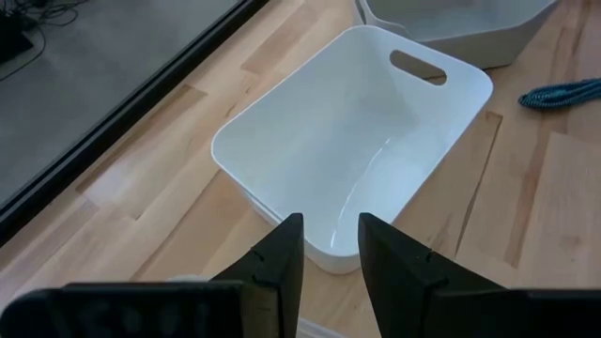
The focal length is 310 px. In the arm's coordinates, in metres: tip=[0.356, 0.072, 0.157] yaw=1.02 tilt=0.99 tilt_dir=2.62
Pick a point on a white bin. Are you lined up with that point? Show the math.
White bin: at (357, 161)
Where the gripper would land, going straight down: (325, 319)
Gap right in the picture: about 0.036 m
Gap up in the picture: about 0.140 m
Picture right, in the arm's axes = (cos(yaw), sin(yaw)) = (cos(1.02), sin(1.02)) = (0.523, 0.852)
Picture up, in the arm's axes = (-sin(yaw), cos(yaw)) = (-0.852, 0.523)
Move = gap right * picture right + gap up * picture up = 0.036 * (0.523, 0.852) + 0.140 * (-0.852, 0.523) = (-0.100, 0.104) m
Goal = tip + move = (0.356, 0.072) + (-0.100, 0.104) = (0.256, 0.176) m
Length of the move = sqrt((-0.100)^2 + 0.104^2) = 0.144 m
Lined up (within 0.02 m)? 0.144 >= 0.02, so no
